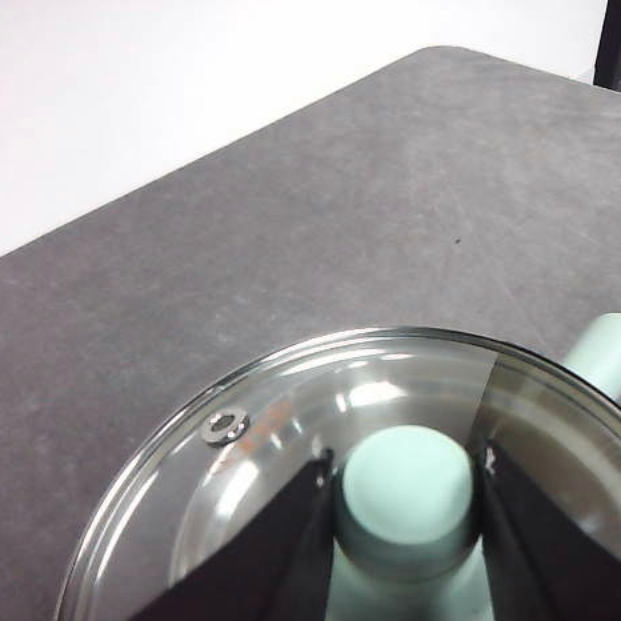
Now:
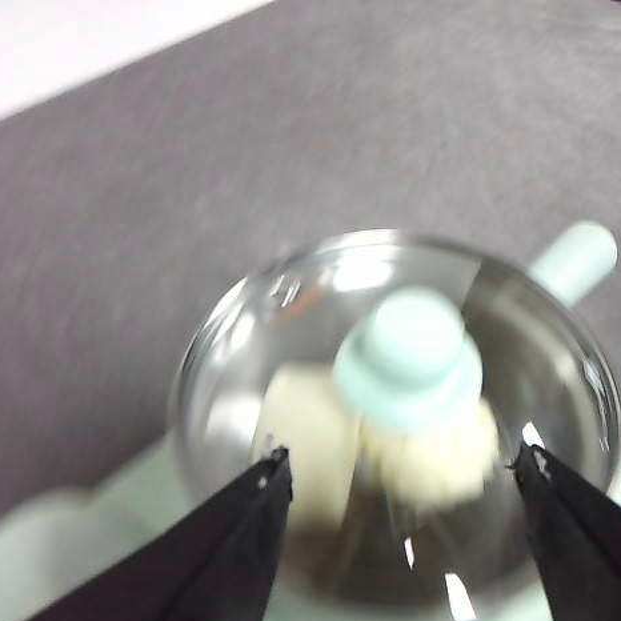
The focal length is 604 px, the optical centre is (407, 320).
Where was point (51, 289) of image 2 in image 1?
[66, 417]
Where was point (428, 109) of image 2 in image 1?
[441, 207]
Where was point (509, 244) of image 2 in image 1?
[536, 336]
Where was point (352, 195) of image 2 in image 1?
[370, 297]
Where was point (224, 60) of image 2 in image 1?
[240, 176]
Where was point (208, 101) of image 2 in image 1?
[225, 216]
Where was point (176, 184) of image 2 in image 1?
[194, 299]
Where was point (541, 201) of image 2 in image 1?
[564, 290]
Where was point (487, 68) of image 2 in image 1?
[495, 163]
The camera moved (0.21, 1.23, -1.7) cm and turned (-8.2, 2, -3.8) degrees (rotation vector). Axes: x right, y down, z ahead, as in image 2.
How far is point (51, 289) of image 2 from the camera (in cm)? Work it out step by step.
In image 1: (66, 417)
Lens distortion: small
Without the rotation = (66, 417) rotated by (8.2, -2, 3.8) degrees = (38, 307)
Shift in y = 307 - 289 = 18 px
Pixels from centre = 307 - 320 = -13 px
Depth = (focal length · move down - pixels from centre · move ahead) / shift = (604 · 1.23 - (-13) · (-1.7)) / 18 = (742.92 - 22.1) / 18 = 720.82 / 18 = 40.0 cm
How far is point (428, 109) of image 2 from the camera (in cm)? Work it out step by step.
In image 1: (441, 207)
Lens distortion: small
Without the rotation = (441, 207) rotated by (8.2, -2, 3.8) degrees = (431, 117)
Shift in y = 117 - 109 = 8 px, too small to triangulate
Depth by eye ≈ 55.6 cm
